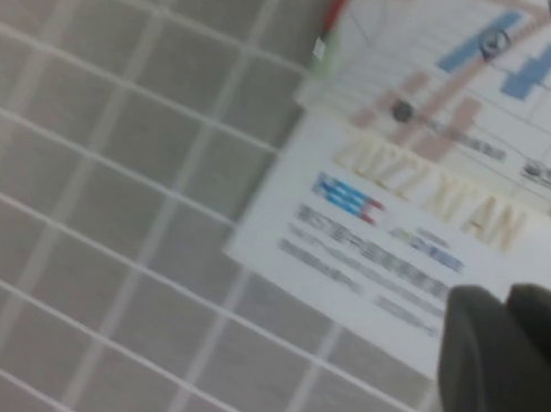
[request] Compute the depth of point (214, 323) in camera coordinates. Answer in m. Tell me briefly.
[reply] The depth of point (214, 323) is 0.315 m.
[request] Has point (447, 296) got more than 0.67 m of space between it and the camera? Return a boolean.
[reply] False
[request] Could you estimate how far point (228, 127) is from the camera in m? Answer in a sentence.
[reply] The estimated depth of point (228, 127) from the camera is 0.314 m.
[request] In three-dimensional space, how far apart are point (253, 78) and point (187, 1) in m? Tell me briefly.
[reply] Between point (253, 78) and point (187, 1), the distance is 0.051 m.
[request] Checking: how far is point (281, 32) from my camera right now in m? Tell me briefly.
[reply] Point (281, 32) has a depth from the camera of 0.311 m.
[request] I'd like the distance from the camera to point (187, 1). Answer in m. Tell me briefly.
[reply] The photo places point (187, 1) at a depth of 0.321 m.
[request] Depth to point (53, 11), please. Answer in m. Answer in a sentence.
[reply] Relative to the camera, point (53, 11) sits at a depth of 0.334 m.
